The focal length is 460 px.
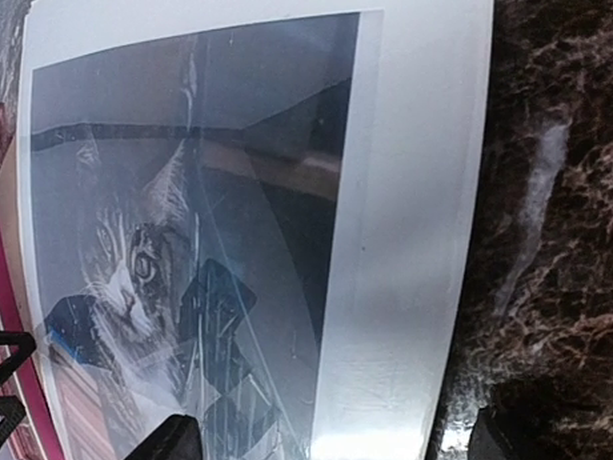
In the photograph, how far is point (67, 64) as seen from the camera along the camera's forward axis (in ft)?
0.708

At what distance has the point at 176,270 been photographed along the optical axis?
15.9 centimetres

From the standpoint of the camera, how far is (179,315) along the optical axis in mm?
161

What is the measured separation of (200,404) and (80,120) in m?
0.146

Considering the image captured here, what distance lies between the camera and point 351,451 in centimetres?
11.9

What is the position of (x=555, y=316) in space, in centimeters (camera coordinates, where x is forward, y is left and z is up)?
(8.2, -5.0, -1.8)

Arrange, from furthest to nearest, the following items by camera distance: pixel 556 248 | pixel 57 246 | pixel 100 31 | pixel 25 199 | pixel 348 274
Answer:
1. pixel 25 199
2. pixel 57 246
3. pixel 100 31
4. pixel 348 274
5. pixel 556 248

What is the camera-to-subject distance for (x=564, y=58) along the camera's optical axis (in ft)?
0.240

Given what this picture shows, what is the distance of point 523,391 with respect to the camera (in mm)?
88

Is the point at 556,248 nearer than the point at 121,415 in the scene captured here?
Yes

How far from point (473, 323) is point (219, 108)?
3.70 inches

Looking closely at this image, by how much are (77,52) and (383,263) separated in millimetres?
197

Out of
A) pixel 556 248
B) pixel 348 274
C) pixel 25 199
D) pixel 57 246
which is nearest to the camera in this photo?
pixel 556 248

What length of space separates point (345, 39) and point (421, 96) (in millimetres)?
25

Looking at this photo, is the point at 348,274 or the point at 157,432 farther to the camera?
the point at 348,274

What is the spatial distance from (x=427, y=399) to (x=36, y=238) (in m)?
0.274

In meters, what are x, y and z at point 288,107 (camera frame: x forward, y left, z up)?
(0.116, 0.005, 0.032)

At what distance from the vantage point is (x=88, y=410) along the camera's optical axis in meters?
0.257

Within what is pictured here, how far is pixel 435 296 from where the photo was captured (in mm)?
98

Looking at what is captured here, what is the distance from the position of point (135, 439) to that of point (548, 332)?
0.694 feet

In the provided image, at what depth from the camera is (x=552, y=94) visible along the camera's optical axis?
76mm

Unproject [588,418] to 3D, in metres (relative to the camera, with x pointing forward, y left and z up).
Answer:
(0.079, -0.059, -0.041)

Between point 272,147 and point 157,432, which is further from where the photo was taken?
point 272,147
